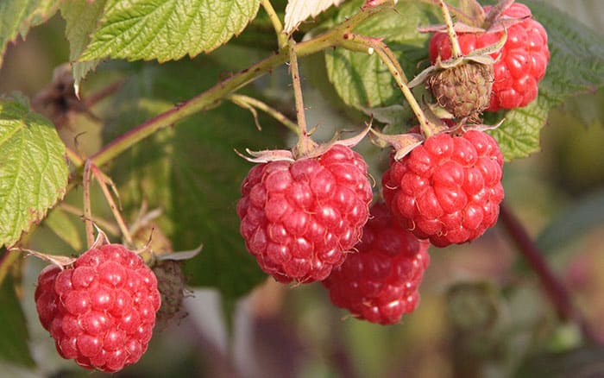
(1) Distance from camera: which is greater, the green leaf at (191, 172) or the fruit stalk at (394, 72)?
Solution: the green leaf
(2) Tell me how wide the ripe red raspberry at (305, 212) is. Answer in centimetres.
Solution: roughly 2.1 cm
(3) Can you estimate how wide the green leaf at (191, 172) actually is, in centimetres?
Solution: roughly 3.2 cm
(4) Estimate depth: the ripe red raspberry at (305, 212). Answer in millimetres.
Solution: roughly 182 mm
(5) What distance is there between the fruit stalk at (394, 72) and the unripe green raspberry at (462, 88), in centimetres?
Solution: roughly 1.1 cm
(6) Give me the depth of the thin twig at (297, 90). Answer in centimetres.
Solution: roughly 18.6 cm
